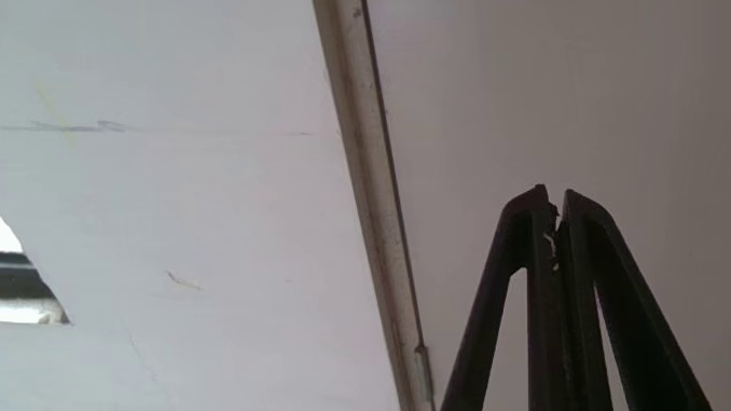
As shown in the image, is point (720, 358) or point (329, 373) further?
point (329, 373)

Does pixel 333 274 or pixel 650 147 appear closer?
pixel 650 147

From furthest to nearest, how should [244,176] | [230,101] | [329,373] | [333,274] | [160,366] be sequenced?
[160,366] > [329,373] > [333,274] > [244,176] > [230,101]

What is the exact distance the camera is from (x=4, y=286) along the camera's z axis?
983 millimetres

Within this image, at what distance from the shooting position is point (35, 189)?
795mm

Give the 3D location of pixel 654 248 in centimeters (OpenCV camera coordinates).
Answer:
(29.4, 4.2, 67.5)

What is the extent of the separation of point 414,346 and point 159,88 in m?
0.41

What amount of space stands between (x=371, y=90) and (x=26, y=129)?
339 mm

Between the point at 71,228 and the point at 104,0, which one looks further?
the point at 71,228

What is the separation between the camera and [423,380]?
895 millimetres

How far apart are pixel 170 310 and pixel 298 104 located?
1.164ft

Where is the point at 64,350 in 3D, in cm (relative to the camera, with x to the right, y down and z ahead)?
(-38.0, 18.8, 98.2)

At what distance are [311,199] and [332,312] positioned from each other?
16.4cm

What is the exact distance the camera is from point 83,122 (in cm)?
71.8

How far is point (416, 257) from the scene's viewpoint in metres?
0.77

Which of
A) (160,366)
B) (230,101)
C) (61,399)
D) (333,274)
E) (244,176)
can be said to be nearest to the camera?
(230,101)

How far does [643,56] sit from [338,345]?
0.48 m

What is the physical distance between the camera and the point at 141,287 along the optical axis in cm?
85.9

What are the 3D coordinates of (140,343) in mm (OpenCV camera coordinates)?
(-273, 174, 935)

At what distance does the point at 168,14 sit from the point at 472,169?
11.49 inches

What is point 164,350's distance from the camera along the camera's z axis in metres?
0.93

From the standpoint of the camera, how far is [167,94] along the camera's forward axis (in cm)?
67.1

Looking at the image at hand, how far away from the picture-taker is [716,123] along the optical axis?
575 mm
